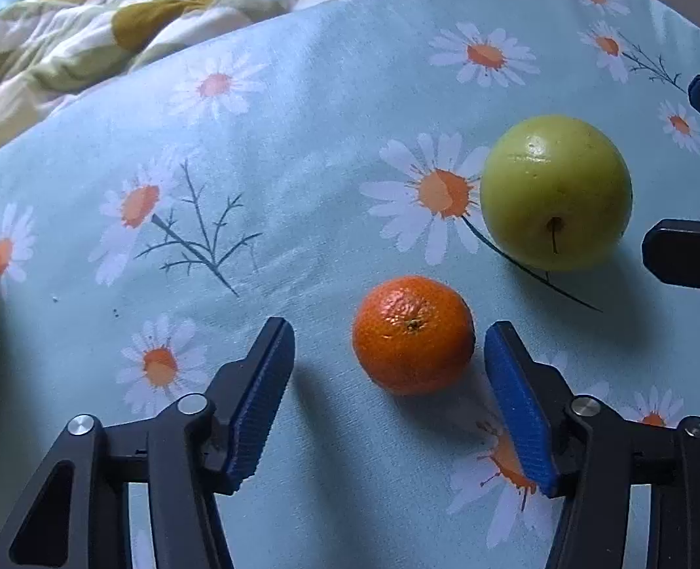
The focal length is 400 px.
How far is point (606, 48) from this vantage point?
0.608ft

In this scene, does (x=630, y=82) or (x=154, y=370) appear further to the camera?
(x=630, y=82)

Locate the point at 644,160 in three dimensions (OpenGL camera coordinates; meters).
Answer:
(0.146, 0.057, -0.154)

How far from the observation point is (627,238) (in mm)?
141

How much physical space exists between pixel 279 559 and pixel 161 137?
185mm

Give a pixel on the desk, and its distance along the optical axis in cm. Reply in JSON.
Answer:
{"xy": [329, 99], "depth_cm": 17.4}

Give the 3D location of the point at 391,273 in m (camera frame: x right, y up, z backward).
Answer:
(0.015, 0.004, -0.143)

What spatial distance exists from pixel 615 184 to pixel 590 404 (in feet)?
0.23

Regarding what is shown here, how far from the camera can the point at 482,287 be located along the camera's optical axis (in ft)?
0.46

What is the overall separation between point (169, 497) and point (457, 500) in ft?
0.30

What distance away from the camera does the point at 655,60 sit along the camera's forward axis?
182 millimetres

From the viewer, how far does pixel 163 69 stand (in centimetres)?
19.3

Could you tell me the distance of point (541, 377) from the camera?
87 millimetres

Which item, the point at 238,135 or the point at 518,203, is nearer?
the point at 518,203

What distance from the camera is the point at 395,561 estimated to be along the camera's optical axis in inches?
4.25

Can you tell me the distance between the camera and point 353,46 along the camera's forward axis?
18.8 cm

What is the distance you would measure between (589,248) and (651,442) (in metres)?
0.07
